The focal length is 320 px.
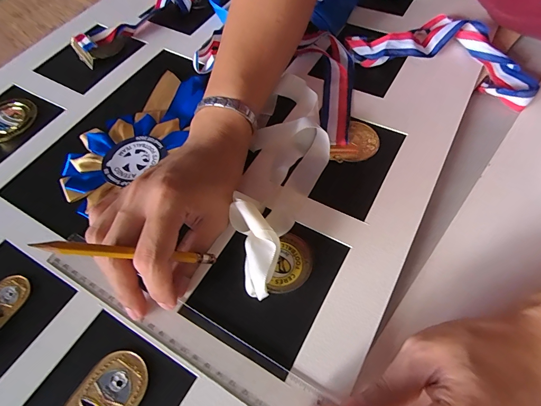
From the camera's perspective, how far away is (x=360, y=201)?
0.905ft

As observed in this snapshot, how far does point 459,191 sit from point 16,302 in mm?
372

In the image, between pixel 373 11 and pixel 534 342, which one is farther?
pixel 373 11

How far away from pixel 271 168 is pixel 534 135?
0.863ft

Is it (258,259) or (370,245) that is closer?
(258,259)

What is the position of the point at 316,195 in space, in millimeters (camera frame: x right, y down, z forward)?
(40, -6, 278)

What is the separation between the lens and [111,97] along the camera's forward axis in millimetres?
361

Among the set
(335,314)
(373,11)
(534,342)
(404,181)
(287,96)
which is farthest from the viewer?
(373,11)

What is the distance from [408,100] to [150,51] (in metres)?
0.310

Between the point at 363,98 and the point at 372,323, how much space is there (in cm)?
22.6

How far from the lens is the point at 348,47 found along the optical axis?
36.7 centimetres

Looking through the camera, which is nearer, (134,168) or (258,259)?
(258,259)

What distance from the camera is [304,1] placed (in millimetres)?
308

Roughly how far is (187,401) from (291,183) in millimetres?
176

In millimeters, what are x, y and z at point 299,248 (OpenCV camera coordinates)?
(23, 36, 254)

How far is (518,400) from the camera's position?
15.8 cm

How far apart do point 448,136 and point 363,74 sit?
12.2 centimetres

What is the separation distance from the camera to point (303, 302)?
23.4 centimetres

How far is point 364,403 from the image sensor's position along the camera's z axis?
189mm

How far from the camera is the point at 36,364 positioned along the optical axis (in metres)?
0.220

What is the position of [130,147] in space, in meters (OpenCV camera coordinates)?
(-0.135, -0.053, 0.313)

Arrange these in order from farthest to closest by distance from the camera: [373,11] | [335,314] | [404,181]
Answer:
[373,11], [404,181], [335,314]

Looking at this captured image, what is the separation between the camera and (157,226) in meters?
0.199
